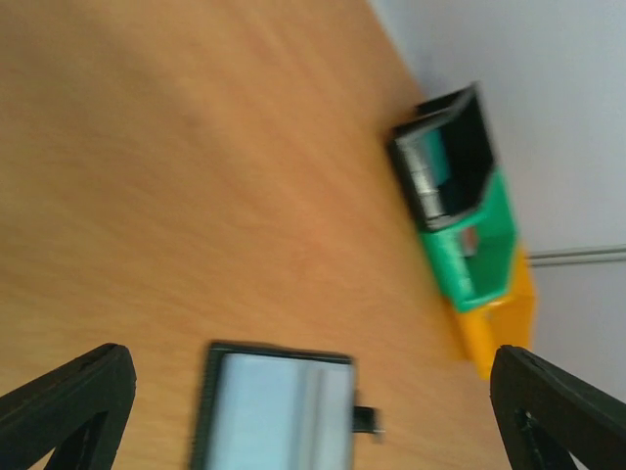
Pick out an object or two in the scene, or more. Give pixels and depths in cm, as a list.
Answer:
- card holder (279,411): 25.5 cm

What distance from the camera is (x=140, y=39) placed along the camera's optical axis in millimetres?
223

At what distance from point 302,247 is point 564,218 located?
2.223 feet

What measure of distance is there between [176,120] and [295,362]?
0.181 metres

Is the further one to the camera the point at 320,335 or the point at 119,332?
the point at 320,335

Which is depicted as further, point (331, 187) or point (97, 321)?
point (331, 187)

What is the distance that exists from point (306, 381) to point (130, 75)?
9.07 inches

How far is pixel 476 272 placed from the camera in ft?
1.725

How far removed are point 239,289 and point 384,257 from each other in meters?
0.201

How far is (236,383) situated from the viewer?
0.233 meters

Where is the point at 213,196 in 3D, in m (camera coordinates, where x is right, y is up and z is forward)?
(-0.063, 0.023, 0.249)

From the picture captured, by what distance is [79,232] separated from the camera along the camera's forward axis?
0.185 metres

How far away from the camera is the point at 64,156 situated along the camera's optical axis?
0.184 m

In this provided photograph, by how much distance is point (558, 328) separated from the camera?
0.784 meters

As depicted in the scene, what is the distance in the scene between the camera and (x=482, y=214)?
44.6 cm

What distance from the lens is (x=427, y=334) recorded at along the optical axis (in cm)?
46.6

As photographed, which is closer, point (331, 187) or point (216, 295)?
point (216, 295)

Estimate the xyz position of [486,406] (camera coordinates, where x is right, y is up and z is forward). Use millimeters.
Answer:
(278, -274, 596)
